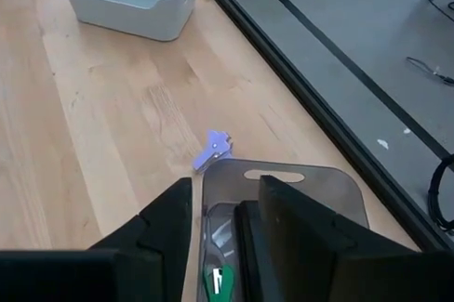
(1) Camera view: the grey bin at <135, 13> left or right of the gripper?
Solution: left
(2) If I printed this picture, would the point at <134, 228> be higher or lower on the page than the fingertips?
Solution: Lower
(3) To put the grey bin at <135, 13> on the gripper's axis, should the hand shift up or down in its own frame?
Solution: Up
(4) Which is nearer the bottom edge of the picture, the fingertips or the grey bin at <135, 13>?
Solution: The fingertips
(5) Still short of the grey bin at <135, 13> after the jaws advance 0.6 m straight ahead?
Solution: Nope
